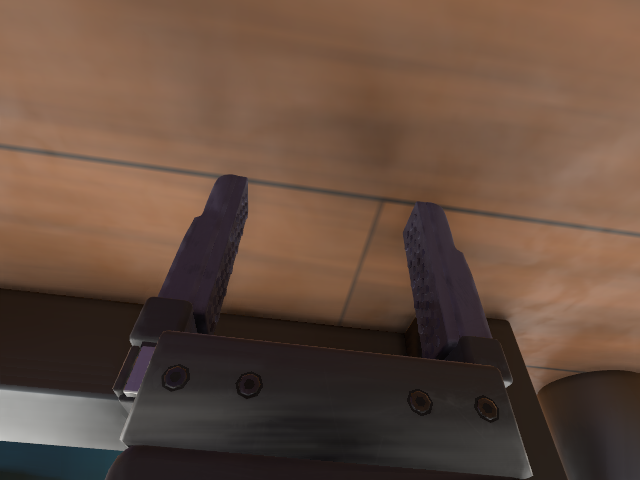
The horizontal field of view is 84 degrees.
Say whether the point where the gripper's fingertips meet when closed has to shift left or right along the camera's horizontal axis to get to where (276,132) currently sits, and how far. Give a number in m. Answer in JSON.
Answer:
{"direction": "left", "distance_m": 0.021}

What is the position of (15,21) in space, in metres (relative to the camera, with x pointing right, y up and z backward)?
(-0.097, 0.070, -0.113)

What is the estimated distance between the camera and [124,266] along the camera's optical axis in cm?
20.2

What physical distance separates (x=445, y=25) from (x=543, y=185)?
0.082 m

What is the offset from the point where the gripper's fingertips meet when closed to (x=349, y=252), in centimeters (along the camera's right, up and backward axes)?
(1.2, -1.9, -5.6)

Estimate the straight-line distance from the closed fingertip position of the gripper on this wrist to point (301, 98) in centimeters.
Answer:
4.0

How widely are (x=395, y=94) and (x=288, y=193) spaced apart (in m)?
0.061

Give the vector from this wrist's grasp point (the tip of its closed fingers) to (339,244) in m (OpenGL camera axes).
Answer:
(0.006, -0.015, -0.051)

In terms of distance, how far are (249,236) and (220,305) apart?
0.081 m

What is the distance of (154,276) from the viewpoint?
0.682 feet

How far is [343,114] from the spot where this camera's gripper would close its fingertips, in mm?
34

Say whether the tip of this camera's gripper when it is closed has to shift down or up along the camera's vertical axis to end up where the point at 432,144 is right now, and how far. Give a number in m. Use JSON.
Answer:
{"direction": "up", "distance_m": 0.025}

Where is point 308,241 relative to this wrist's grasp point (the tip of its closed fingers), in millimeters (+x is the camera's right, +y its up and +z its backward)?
(-10, -13, -51)

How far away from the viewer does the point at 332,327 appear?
0.235 m

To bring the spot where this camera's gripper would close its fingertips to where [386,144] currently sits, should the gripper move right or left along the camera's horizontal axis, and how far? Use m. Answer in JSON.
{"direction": "right", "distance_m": 0.023}

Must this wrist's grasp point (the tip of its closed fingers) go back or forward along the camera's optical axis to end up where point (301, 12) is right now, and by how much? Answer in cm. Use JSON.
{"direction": "back", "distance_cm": 2.2}

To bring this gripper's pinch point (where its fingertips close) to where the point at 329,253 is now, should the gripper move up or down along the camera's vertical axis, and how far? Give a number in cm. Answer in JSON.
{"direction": "down", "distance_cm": 2.0}

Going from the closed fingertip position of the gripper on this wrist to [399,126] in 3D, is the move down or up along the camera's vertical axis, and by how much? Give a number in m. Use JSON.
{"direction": "up", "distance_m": 0.030}

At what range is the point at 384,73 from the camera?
0.119 meters

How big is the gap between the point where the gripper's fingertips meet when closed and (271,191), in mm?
39
